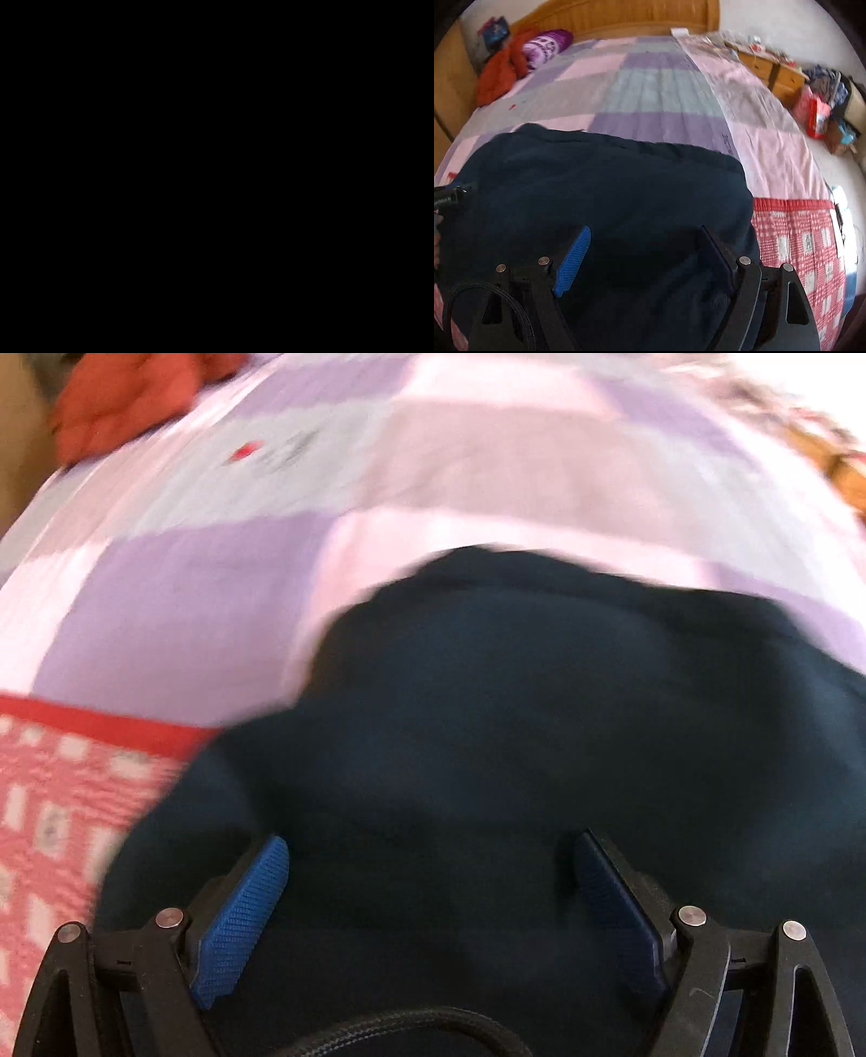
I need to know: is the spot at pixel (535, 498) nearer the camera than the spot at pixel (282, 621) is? no
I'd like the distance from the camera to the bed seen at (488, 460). Looks like 9.0 inches.
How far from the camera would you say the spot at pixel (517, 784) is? Somewhere near 4.9 inches.
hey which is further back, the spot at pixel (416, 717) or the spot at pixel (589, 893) The spot at pixel (416, 717) is further away.
